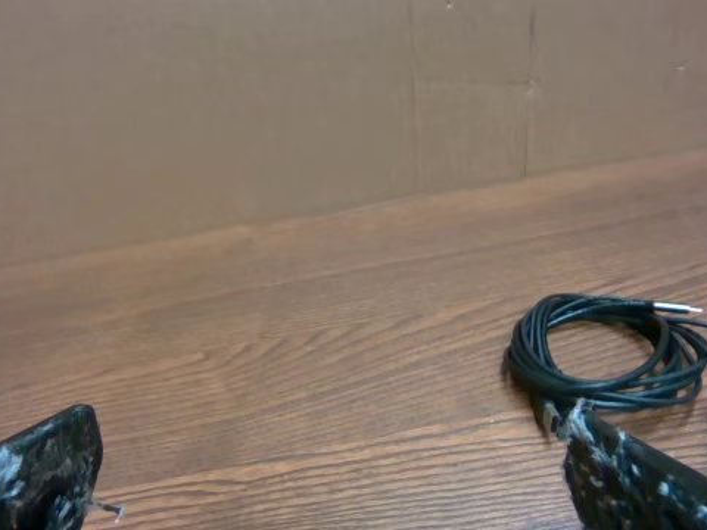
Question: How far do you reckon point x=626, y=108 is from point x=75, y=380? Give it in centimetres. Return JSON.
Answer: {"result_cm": 69.7}

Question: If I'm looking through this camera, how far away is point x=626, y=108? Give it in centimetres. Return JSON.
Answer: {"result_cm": 62.5}

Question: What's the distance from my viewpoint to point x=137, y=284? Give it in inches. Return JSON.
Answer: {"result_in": 20.3}

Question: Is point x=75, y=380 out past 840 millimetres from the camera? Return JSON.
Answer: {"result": false}

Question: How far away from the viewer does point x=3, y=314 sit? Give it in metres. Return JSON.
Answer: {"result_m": 0.497}

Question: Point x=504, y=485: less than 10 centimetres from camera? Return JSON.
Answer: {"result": false}

